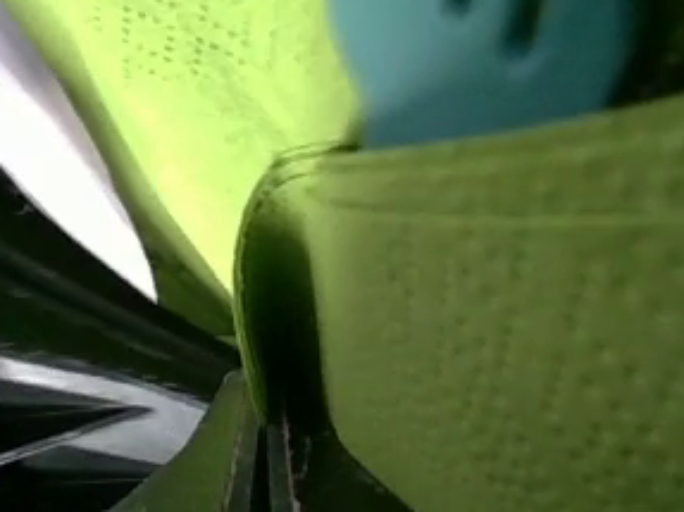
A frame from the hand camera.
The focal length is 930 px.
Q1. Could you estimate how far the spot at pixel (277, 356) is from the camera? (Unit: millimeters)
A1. Its depth is about 125 mm.

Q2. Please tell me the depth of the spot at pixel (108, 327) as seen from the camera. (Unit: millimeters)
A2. About 176 mm from the camera.

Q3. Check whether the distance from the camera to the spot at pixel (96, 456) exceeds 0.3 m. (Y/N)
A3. N.

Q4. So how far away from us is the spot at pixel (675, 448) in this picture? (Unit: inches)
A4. Its depth is about 2.8 in.

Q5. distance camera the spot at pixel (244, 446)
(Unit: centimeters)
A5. The camera is 10.6 cm from the spot at pixel (244, 446).

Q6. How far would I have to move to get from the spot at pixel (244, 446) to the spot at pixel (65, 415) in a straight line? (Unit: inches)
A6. Roughly 3.6 in in a straight line.

